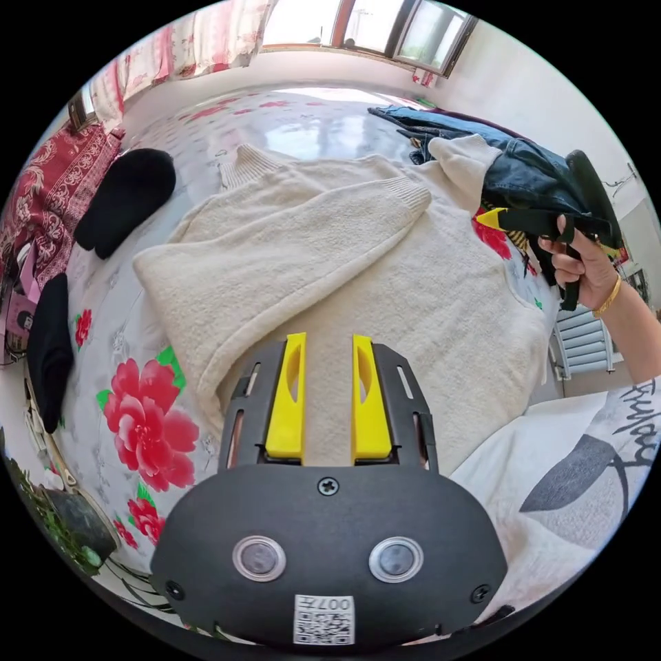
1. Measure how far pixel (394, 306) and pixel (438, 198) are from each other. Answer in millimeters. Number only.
326
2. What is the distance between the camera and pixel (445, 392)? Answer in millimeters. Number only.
234
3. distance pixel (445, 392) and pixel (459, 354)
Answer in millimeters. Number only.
61
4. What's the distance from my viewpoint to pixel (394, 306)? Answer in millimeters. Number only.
256
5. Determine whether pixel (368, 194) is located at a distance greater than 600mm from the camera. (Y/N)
N
